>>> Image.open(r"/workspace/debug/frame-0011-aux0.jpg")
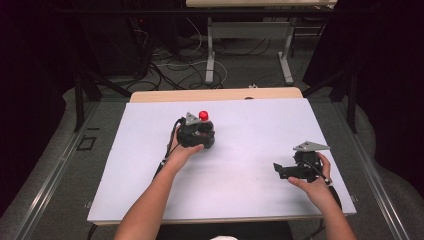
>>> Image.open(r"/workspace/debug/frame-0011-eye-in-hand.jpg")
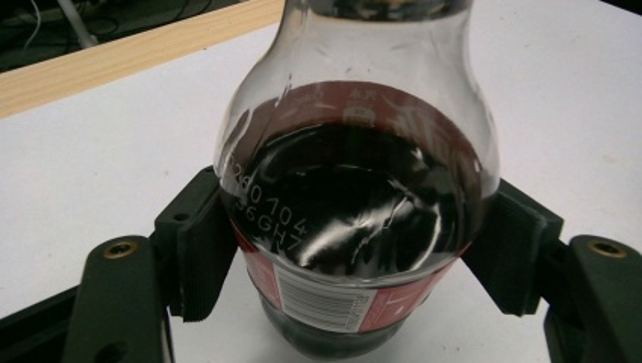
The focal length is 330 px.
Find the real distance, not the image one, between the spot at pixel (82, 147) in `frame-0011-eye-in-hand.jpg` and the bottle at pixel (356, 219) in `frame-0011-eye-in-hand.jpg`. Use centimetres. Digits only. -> 21.2
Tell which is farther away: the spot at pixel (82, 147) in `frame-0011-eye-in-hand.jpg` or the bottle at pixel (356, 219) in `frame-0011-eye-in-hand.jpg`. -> spot at pixel (82, 147) in `frame-0011-eye-in-hand.jpg`
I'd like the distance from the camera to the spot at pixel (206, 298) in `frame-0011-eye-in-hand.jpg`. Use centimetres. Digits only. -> 8.0
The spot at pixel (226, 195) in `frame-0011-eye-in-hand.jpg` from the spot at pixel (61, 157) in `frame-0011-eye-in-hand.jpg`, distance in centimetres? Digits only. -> 18.4
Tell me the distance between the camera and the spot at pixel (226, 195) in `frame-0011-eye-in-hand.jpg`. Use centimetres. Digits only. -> 7.8
